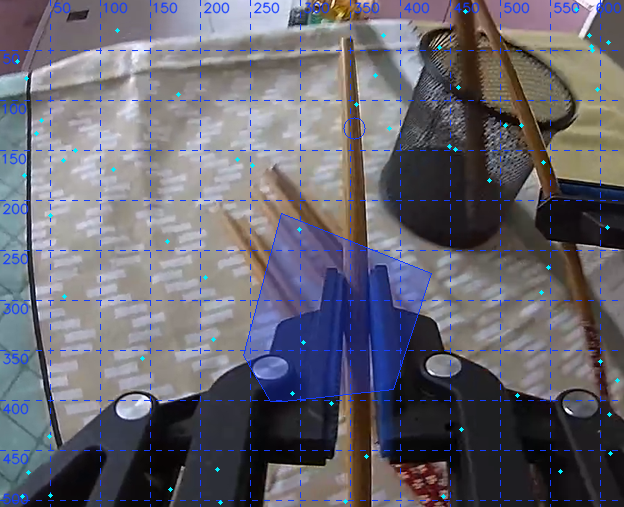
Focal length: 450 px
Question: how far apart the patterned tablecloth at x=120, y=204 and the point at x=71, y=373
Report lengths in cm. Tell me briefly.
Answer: About 9.8 cm.

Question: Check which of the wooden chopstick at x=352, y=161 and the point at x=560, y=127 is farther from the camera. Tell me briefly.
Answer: Probably the point at x=560, y=127.

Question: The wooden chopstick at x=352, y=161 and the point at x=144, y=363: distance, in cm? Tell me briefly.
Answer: Approximately 12.6 cm.

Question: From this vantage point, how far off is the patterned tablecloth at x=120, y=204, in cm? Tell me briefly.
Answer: About 23.0 cm.

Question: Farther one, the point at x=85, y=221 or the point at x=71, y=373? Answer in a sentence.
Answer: My answer is the point at x=85, y=221.

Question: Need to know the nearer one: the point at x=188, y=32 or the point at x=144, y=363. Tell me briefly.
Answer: The point at x=144, y=363.

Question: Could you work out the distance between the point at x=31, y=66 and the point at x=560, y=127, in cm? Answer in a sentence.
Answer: I'd say 183.4 cm.

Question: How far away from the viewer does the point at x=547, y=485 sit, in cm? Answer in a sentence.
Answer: I'd say 6.5 cm.

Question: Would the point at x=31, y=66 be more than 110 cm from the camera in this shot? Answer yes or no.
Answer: yes

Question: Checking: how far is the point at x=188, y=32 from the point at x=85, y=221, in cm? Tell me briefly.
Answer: About 172.8 cm.

